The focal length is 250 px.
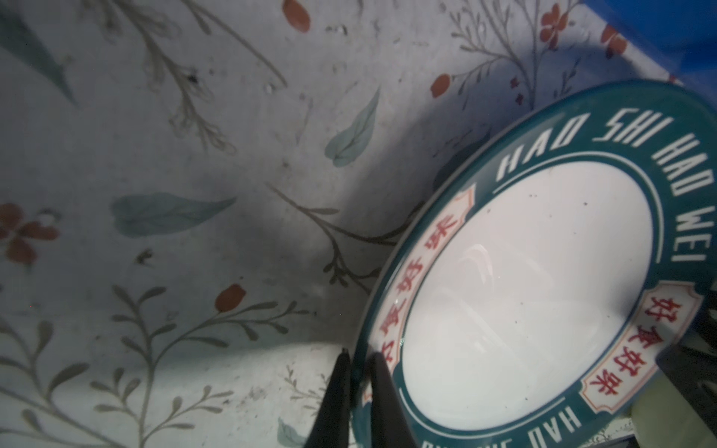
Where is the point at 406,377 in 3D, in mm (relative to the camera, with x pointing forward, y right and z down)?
(117, 22, 67)

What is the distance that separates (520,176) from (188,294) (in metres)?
0.12

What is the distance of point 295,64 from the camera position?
7.2 cm

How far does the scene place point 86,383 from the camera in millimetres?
83

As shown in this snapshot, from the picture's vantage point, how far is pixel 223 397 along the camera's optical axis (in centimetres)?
10.1

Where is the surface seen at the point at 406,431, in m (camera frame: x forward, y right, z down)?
(0.061, 0.011, 0.047)

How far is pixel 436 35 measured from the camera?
81 mm

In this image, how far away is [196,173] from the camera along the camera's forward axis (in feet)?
0.24

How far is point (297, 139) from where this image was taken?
79 millimetres

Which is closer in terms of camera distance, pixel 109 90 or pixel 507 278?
pixel 109 90

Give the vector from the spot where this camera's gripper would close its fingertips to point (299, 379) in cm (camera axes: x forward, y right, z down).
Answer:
(1.5, -2.5, 1.2)

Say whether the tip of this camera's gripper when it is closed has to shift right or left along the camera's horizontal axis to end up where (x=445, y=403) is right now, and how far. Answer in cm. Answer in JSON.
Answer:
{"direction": "right", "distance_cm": 4.6}

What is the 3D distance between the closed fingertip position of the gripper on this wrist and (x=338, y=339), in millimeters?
17

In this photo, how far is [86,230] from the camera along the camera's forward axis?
0.07m

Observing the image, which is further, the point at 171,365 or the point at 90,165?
the point at 171,365

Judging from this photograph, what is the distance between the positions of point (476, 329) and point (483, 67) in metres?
0.11

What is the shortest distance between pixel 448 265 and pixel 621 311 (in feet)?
0.44

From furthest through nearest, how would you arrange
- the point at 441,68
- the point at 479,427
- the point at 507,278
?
the point at 479,427
the point at 507,278
the point at 441,68

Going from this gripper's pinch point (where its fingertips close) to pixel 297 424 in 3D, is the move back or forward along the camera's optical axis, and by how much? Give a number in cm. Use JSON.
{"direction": "forward", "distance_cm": 2.3}

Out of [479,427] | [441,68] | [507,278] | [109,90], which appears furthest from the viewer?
[479,427]

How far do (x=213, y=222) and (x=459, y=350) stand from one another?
0.392ft

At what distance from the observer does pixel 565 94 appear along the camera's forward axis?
0.10 metres

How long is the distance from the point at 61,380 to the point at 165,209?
6.4cm

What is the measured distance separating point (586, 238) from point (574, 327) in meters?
0.06

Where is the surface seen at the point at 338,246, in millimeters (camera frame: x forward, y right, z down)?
(95, -7, 8)

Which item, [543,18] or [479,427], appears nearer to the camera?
[543,18]

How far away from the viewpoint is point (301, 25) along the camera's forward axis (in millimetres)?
70
